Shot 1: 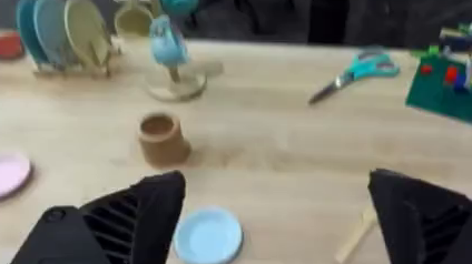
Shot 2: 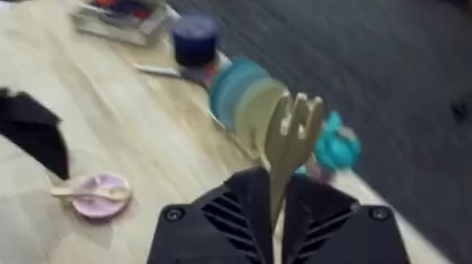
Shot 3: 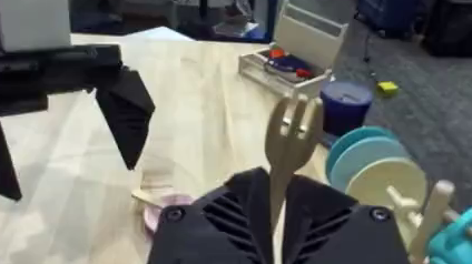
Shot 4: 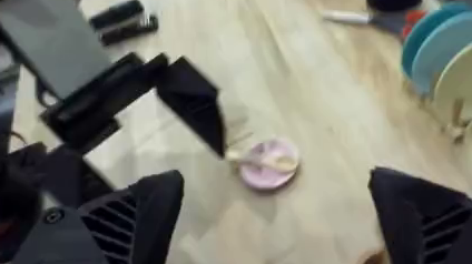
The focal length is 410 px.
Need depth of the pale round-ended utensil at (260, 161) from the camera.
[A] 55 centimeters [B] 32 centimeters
A

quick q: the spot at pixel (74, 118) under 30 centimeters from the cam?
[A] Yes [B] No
B

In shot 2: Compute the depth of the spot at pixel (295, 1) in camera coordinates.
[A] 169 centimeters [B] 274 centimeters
B

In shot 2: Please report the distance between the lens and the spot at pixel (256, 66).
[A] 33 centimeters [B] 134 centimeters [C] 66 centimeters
C

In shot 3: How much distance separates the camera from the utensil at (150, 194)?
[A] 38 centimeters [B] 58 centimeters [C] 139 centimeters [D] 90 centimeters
B

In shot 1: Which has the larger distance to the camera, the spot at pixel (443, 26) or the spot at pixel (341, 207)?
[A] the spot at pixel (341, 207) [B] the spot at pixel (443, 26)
B

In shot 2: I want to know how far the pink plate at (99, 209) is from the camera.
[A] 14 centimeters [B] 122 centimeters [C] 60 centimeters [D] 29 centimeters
C

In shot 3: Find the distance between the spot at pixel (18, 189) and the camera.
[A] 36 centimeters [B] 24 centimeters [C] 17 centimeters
A

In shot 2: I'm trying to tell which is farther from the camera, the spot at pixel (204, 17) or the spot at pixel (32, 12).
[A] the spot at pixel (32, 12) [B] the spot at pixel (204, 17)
A

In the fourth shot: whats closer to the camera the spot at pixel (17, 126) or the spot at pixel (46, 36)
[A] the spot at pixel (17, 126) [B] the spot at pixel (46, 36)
B

